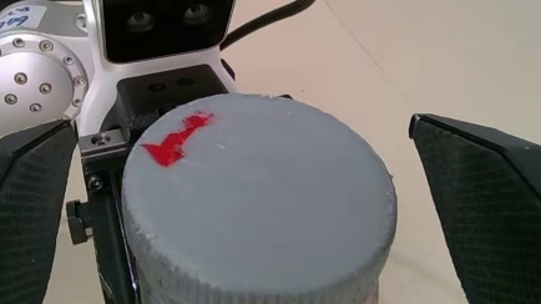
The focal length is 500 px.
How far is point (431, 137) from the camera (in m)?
0.094
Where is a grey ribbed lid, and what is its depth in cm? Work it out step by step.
Pixel: (263, 228)
Opposite edges: (124, 198), (394, 226)
Size in pixels = √((394 - 124)² + (226 - 198)²) = 271 px
Physical size ≈ 4.4 cm
Depth = focal length × physical size / size in pixels = 500 × 4.4 / 271 = 8.1 cm
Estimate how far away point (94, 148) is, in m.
0.150
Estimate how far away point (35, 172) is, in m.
0.079
